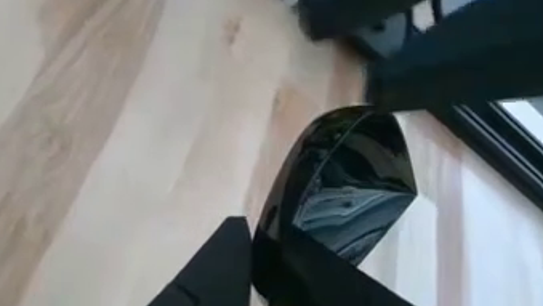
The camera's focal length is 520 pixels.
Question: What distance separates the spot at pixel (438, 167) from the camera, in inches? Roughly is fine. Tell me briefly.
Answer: The spot at pixel (438, 167) sits 18 in from the camera.

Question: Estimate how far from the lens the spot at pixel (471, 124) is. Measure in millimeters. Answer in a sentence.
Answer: The z-distance from the camera to the spot at pixel (471, 124) is 497 mm.

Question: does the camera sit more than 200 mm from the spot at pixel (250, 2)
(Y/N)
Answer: Y

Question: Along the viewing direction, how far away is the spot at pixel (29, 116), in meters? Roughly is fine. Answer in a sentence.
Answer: The spot at pixel (29, 116) lies at roughly 0.24 m from the camera.

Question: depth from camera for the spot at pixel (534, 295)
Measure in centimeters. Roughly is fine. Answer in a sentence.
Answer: Looking through the camera, the spot at pixel (534, 295) is about 46 cm away.

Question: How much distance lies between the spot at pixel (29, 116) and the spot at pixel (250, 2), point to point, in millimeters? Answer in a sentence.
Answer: The spot at pixel (250, 2) lies at a distance from the spot at pixel (29, 116) of about 205 mm.

